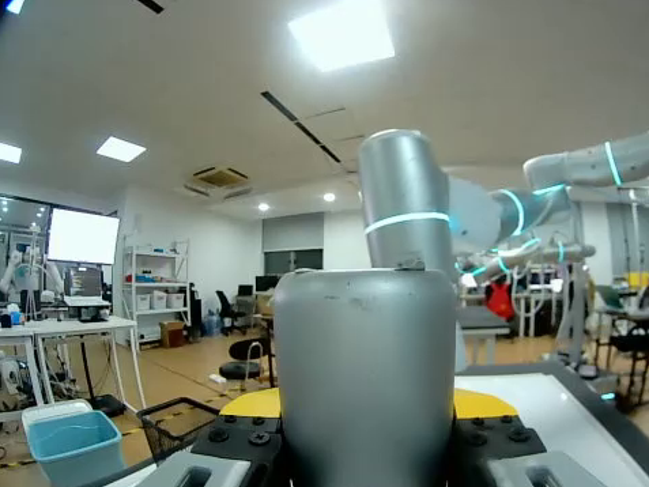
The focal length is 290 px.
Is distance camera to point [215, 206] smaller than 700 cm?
Yes.
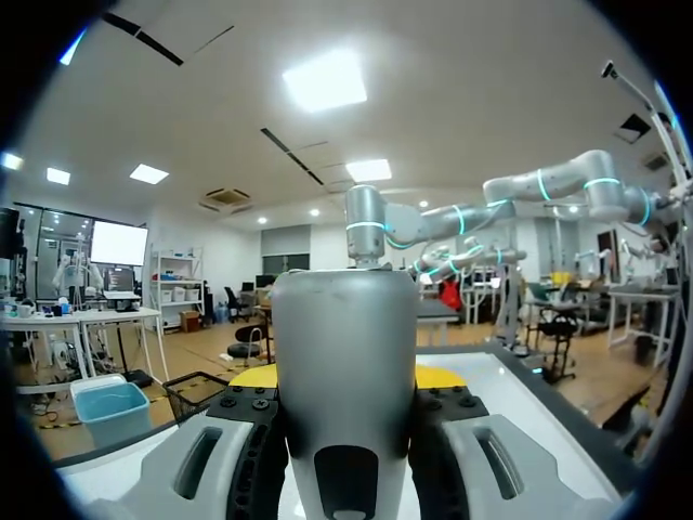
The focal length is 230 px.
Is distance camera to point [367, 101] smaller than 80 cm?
No.
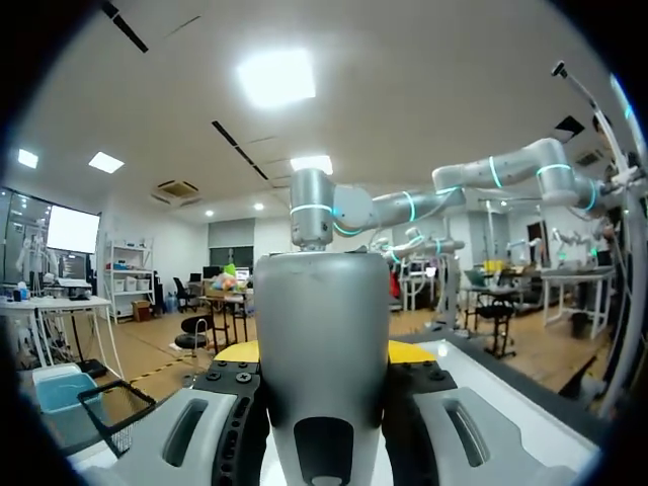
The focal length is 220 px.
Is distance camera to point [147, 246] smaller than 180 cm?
No.
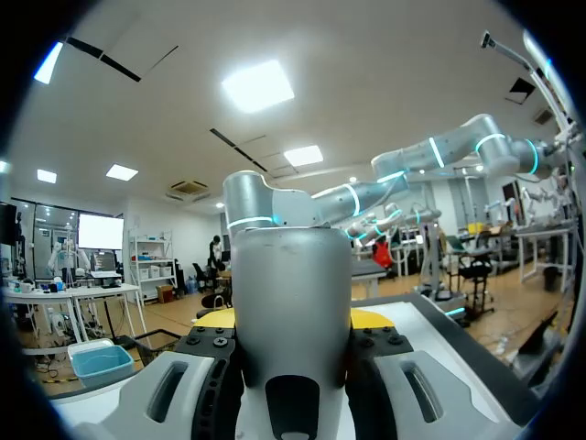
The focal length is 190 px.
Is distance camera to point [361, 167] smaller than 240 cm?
No.
